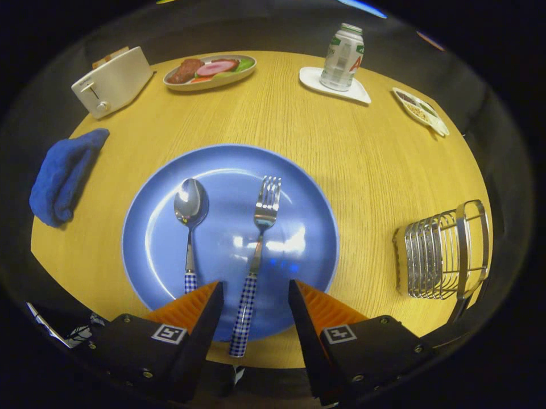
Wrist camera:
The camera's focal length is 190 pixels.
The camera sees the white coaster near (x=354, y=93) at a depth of 26.8cm.
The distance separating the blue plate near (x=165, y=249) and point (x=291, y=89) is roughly 32.9cm.
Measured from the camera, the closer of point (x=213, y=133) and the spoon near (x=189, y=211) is the spoon near (x=189, y=211).
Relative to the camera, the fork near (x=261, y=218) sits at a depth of 17.3cm.
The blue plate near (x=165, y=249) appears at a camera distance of 15.3cm.
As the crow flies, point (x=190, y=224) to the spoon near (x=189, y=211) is 1.4cm.
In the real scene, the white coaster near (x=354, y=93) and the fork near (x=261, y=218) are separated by 32.2cm, point to point.
